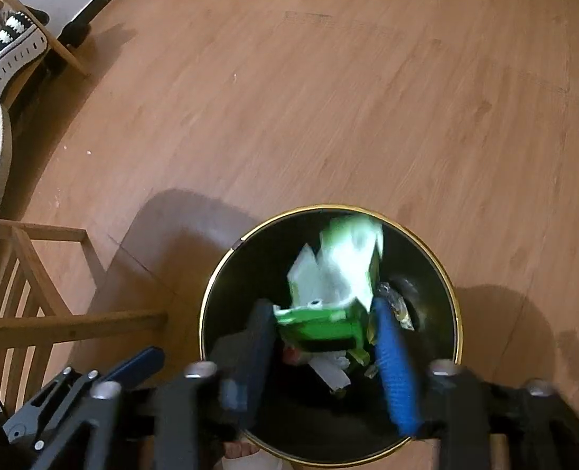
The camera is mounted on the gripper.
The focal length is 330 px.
In terms of distance from the camera, does the surface at <231, 193> exceed the surface at <547, 207>? Reply YES or NO.
YES.
Estimate, in the real 3D scene, the distance from the surface at <293, 50> to the surface at <521, 245>. Measure in cm. Round it.
Between the surface at <293, 50> and the surface at <521, 245>, the distance is 71 centimetres.
depth from camera for the surface at <521, 245>
Measure in cm. Round it.
The camera's distance to the surface at <521, 245> comes out to 47 centimetres.
From the camera's point of view, which is nearer: the surface at <290, 234> or the surface at <293, 50>?
Comparing the surface at <290, 234> and the surface at <293, 50>, the smaller distance from the camera belongs to the surface at <290, 234>.
From the camera, how far is the surface at <160, 271> (cm)? Round it.
Along the camera's viewing axis, the surface at <160, 271> is 67 centimetres out.
